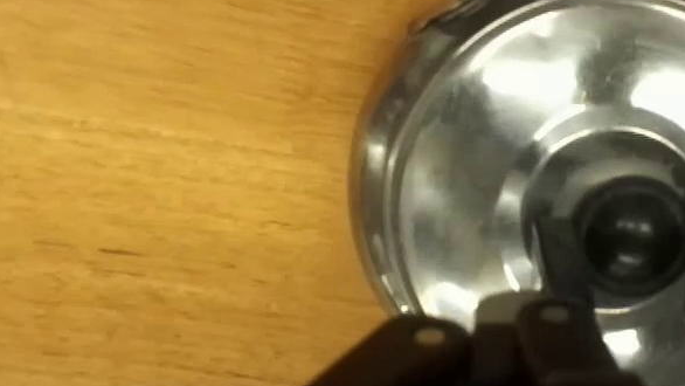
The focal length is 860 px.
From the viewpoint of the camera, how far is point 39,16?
9.95 inches

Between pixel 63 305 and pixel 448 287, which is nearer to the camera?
pixel 448 287

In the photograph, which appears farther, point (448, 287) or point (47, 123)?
point (47, 123)

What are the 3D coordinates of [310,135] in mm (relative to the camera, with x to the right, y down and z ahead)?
(-9, -17, 255)

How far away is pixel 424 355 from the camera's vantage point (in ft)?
0.377

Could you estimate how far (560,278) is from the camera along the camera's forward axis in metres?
0.139

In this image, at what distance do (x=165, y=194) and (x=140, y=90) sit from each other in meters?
0.031

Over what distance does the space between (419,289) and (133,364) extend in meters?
0.114

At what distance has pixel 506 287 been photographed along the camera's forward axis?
7.42 inches

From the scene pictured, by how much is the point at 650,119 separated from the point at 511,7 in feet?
0.128

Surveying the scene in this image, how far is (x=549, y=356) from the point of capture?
111mm

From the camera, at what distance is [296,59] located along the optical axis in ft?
0.822

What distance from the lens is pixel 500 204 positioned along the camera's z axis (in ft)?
0.611

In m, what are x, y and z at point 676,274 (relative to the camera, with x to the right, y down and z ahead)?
(0.068, 0.017, 0.168)

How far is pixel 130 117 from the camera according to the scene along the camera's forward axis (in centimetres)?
25.7

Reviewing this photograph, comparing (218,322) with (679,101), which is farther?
(218,322)

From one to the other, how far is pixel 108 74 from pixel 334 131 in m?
0.065

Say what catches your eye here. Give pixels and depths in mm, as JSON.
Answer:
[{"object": "lid", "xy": [606, 150], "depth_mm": 174}, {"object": "black knob", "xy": [634, 225], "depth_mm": 165}]
